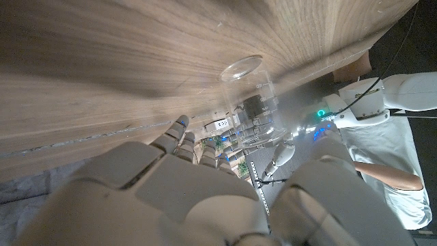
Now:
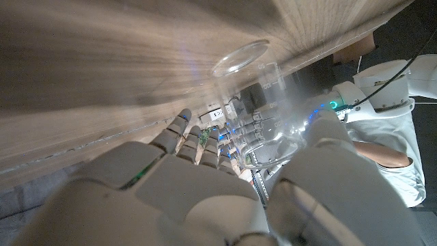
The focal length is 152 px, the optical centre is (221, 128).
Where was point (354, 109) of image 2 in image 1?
[339, 116]
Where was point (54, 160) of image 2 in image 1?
[87, 144]
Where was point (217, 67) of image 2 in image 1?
[224, 72]
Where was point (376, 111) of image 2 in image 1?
[358, 119]
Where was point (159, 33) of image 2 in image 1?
[193, 46]
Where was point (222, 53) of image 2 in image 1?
[228, 62]
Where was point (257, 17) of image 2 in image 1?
[250, 40]
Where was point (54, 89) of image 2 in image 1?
[130, 74]
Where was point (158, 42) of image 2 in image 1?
[191, 51]
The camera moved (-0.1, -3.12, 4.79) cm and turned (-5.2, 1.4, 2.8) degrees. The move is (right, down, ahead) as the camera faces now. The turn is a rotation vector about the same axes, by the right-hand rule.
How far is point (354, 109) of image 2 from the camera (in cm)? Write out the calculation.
Match in image 1: (339, 116)
Lens distortion: small
Without the rotation = (339, 116) rotated by (5.2, -1.4, -2.8) degrees = (334, 97)
Parallax in x = 334 − 354 = -20 px
Pixels from centre = 334 − 221 = 113 px
Depth = (focal length × move right − pixels from centre × move ahead) / parallax = (152 × (-0.1) − 113 × 4.79) / (-20) = (-15.2 − 541.27) / (-20) = -556.47 / (-20) = 27.8 cm
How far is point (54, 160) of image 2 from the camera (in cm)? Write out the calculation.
Match in image 1: (87, 144)
Lens distortion: small
Without the rotation = (87, 144) rotated by (5.2, -1.4, -2.8) degrees = (82, 137)
Parallax in x = 82 − 54 = 28 px
Pixels from centre = 82 − 221 = -139 px
Depth = (focal length × move right − pixels from centre × move ahead) / parallax = (152 × (-0.1) − (-139) × 4.79) / 28 = (-15.2 − (-665.81)) / 28 = 650.61 / 28 = 23.2 cm
